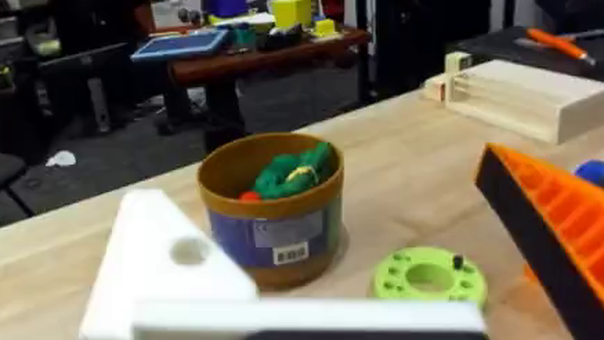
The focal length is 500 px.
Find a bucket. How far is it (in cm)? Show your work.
Position in the image: (275, 239)
Opposite edges: (206, 211), (342, 211)
Apparent size = 342 - 206 = 136 px
Real size ≈ 12.1 cm
Distance = focal length · real size / apparent size = 500 · 12.1 / 136 = 44.5 cm
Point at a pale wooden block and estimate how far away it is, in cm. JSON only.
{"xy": [524, 93], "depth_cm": 68.5}
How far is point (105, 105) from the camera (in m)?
3.344
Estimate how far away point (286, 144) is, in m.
0.533
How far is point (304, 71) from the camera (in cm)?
394.5
